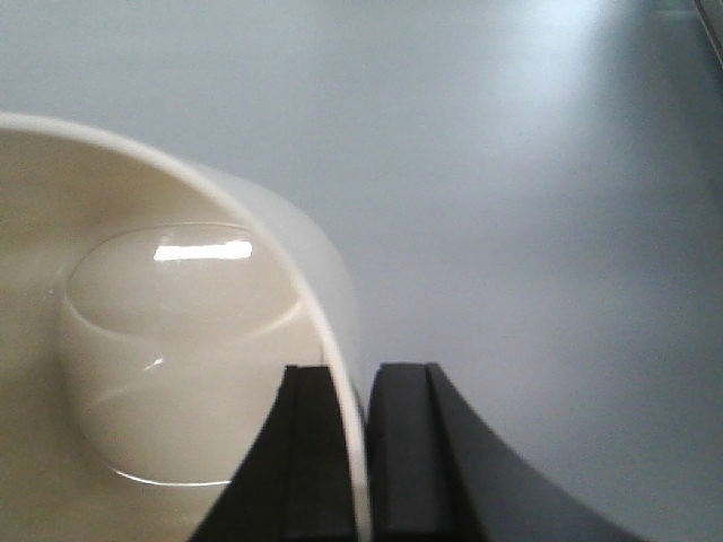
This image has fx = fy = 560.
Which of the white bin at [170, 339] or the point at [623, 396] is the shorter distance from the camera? the white bin at [170, 339]
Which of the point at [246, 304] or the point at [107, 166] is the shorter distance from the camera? the point at [107, 166]
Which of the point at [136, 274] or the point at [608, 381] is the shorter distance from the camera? the point at [136, 274]
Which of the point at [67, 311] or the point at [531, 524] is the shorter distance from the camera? the point at [531, 524]
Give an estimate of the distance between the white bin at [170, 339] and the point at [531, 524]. 13.1 centimeters
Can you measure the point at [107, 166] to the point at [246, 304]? 5.5 centimeters
